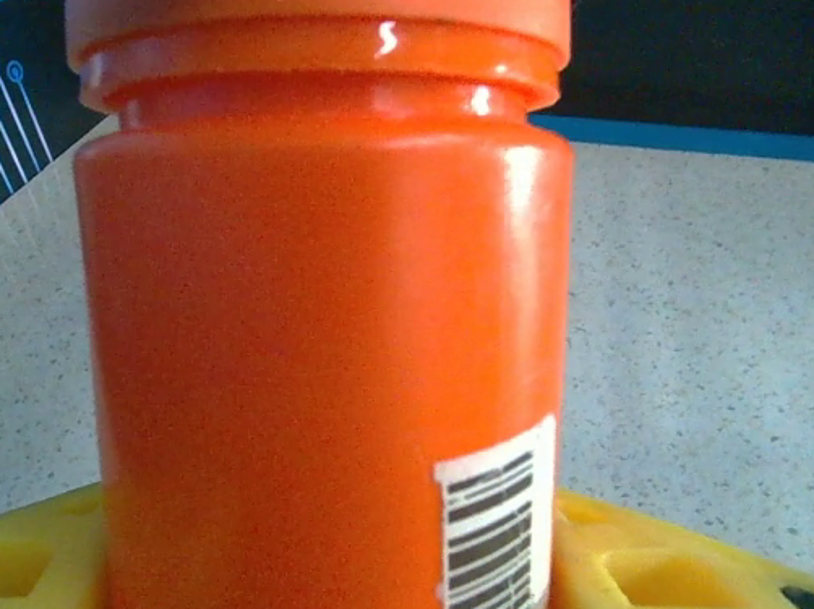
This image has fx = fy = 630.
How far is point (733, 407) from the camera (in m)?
0.324
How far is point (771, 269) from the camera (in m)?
0.401
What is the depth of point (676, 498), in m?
0.289
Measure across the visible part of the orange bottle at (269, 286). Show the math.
True span ≈ 4.4 cm
Edges: (88, 286), (565, 286)
Span in the image = 565 − 88 = 477 px
